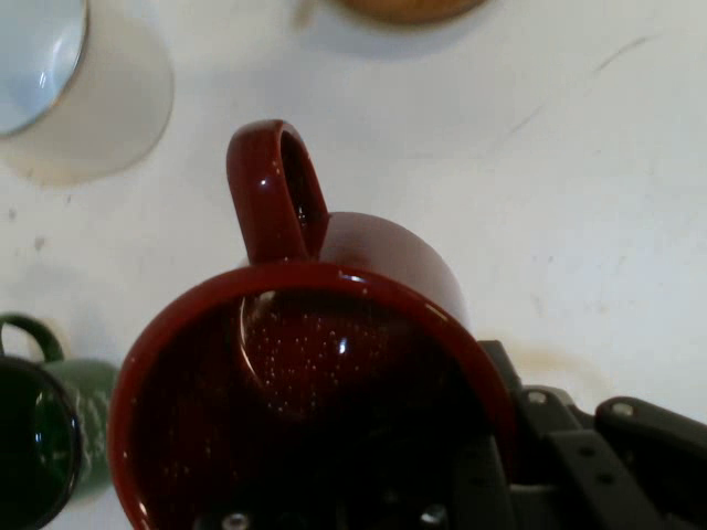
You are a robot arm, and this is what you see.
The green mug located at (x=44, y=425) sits 34.8 cm from the camera.
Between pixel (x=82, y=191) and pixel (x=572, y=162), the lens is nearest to pixel (x=572, y=162).
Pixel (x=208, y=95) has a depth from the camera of 40.1 cm.
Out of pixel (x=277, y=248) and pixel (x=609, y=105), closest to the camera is pixel (x=277, y=248).
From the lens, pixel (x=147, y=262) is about 39.9 cm away.
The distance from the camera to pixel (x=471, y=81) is 37.0 cm.
